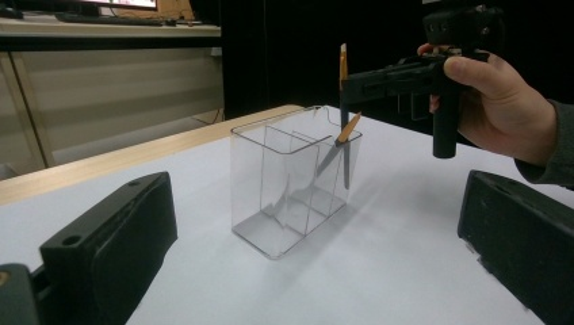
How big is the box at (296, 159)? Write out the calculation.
True size ~ 13.1 cm
Edges: (296, 111), (296, 243)
Apparent size = 243 - 111 = 132 px
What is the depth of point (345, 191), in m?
0.318
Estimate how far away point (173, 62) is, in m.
1.637
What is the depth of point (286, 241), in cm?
25.3
